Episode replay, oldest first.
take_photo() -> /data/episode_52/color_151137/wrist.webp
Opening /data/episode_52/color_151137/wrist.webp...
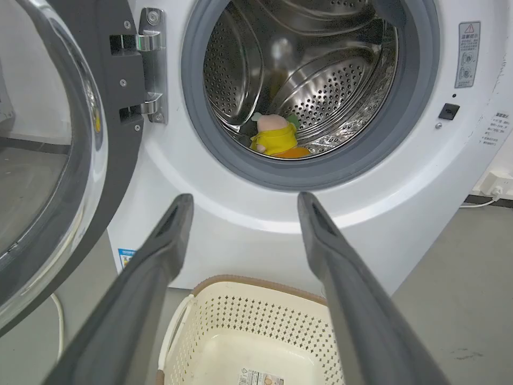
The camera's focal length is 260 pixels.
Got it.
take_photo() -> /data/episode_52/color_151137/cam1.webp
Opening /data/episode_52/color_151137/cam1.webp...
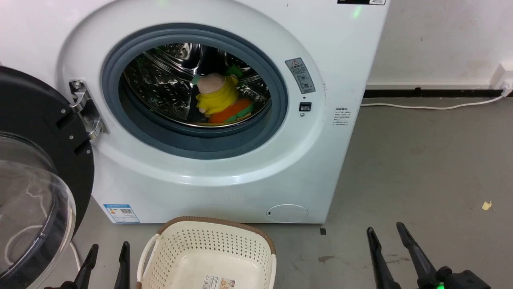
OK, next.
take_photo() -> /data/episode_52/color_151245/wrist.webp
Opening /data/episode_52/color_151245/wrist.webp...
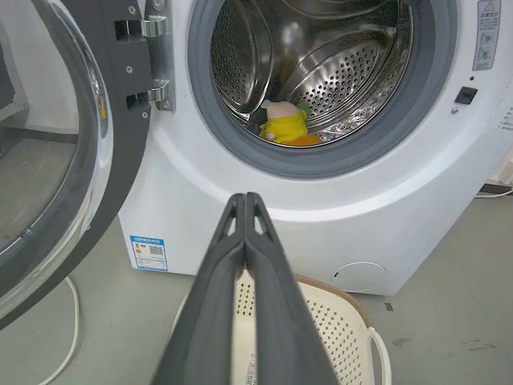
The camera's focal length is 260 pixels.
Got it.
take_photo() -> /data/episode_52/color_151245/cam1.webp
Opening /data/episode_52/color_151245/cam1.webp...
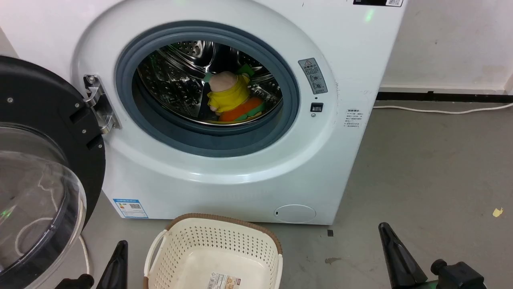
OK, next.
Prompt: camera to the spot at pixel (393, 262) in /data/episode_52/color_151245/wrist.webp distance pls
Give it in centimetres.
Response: 53.6cm

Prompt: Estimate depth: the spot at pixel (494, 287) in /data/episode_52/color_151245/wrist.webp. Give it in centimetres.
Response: 71.0cm

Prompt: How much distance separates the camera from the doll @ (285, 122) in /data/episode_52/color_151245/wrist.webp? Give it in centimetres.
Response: 57.0cm

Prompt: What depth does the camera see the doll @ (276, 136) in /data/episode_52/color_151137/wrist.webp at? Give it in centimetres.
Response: 58.0cm

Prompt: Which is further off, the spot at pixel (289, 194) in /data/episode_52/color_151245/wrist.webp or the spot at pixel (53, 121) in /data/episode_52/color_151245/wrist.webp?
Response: the spot at pixel (289, 194) in /data/episode_52/color_151245/wrist.webp

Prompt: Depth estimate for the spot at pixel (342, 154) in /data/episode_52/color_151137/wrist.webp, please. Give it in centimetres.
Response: 46.0cm

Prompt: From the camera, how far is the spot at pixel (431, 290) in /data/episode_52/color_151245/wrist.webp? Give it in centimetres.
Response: 67.8cm

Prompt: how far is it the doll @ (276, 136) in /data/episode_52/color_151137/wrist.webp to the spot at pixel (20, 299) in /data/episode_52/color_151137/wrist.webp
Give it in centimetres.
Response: 49.4cm

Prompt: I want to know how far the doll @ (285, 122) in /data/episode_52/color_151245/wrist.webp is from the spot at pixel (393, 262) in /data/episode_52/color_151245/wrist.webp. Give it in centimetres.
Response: 36.6cm

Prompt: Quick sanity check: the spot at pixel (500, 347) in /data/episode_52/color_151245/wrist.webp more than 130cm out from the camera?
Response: no

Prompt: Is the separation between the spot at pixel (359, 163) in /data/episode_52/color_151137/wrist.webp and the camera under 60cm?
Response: yes

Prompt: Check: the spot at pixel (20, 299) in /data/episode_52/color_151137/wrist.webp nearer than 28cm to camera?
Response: yes

